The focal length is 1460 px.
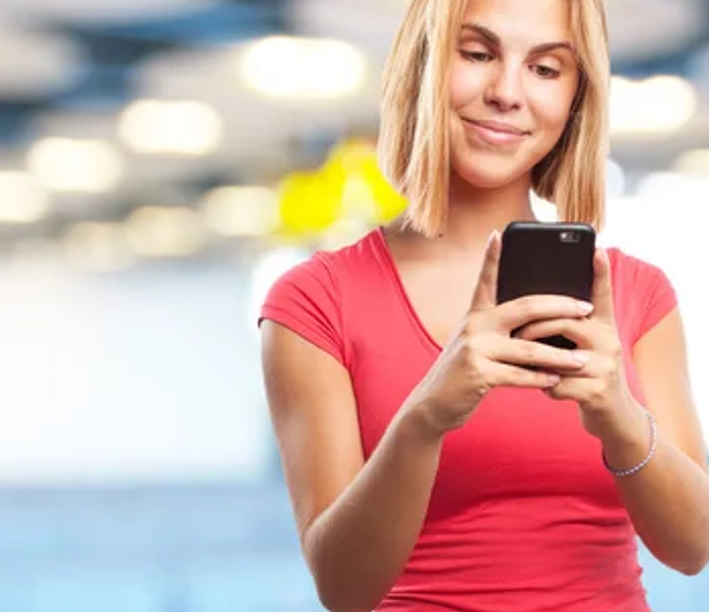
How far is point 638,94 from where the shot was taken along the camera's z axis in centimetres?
1242

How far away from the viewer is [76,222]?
25062 millimetres

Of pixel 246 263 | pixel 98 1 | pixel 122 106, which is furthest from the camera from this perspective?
pixel 246 263

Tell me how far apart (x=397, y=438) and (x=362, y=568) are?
13 centimetres

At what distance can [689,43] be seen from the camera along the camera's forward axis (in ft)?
37.1

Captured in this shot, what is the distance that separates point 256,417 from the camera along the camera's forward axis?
30737mm

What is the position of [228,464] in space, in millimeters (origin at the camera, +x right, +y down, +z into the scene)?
(-2644, 3330, 30753)

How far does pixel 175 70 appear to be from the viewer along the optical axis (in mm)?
12063

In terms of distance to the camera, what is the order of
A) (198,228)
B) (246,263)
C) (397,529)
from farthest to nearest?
(246,263), (198,228), (397,529)

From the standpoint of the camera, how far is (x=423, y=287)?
4.21 feet

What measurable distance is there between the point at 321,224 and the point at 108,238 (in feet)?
55.7

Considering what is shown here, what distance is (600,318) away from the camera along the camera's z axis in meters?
1.11

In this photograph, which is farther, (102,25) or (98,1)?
(102,25)

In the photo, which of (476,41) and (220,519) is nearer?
(476,41)

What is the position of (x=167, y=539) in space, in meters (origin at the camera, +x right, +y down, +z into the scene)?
(-1.20, 1.51, 9.44)

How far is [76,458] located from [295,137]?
49.6 feet

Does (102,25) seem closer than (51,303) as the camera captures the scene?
Yes

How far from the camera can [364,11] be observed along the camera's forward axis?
9.16 metres

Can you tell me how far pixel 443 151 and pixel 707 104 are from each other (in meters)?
12.6

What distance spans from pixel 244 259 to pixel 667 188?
10.7 meters

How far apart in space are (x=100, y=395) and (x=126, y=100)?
16596 mm

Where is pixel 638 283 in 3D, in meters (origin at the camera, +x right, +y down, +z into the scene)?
(0.26, -0.02, 1.32)

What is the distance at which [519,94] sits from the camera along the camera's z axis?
1.22m
